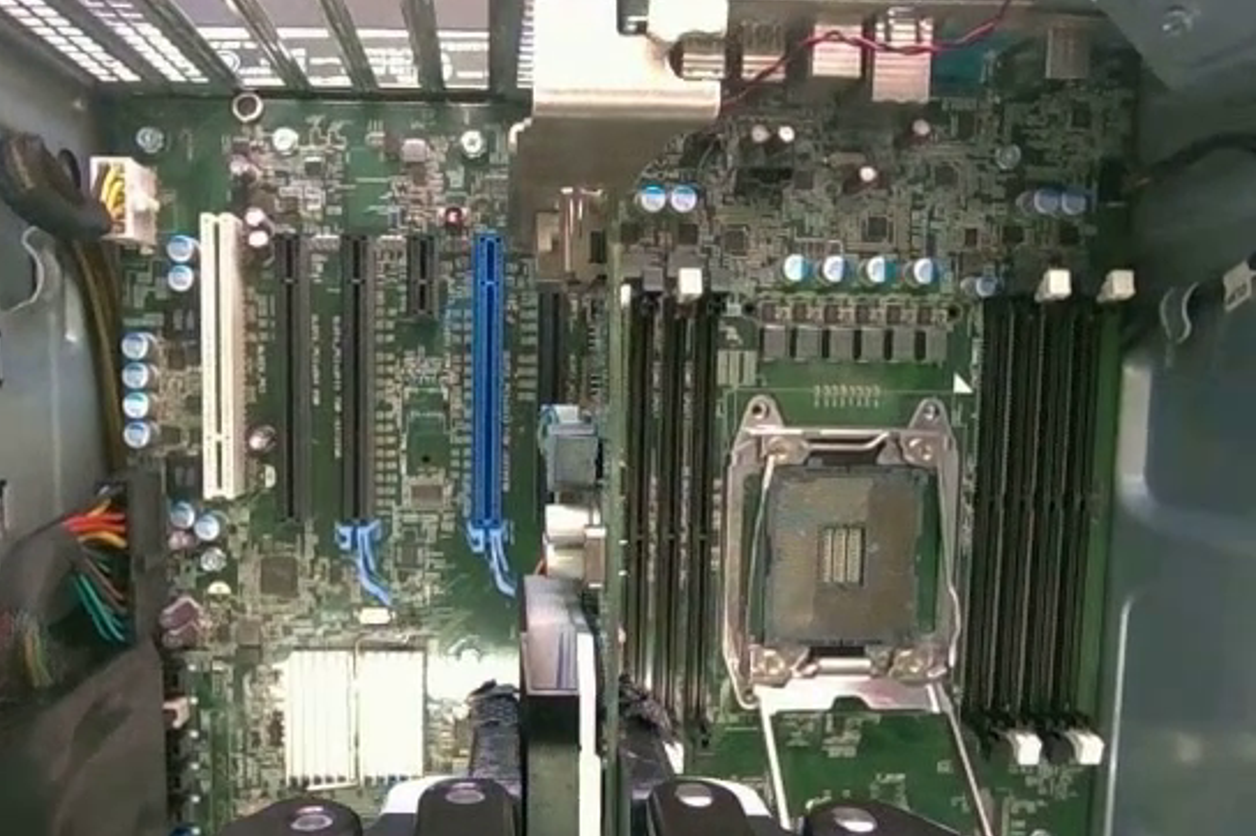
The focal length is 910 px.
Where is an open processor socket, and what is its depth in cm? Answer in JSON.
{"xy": [841, 546], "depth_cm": 29.5}
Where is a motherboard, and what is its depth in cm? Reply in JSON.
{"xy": [864, 199], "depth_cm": 28.7}
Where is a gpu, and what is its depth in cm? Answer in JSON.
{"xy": [555, 754], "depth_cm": 12.7}
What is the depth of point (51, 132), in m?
0.254
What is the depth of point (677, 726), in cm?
29.4
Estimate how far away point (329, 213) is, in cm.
28.4
